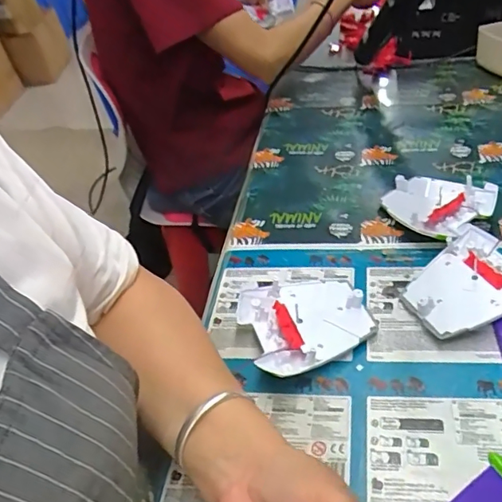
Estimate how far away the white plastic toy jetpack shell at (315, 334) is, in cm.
44.2
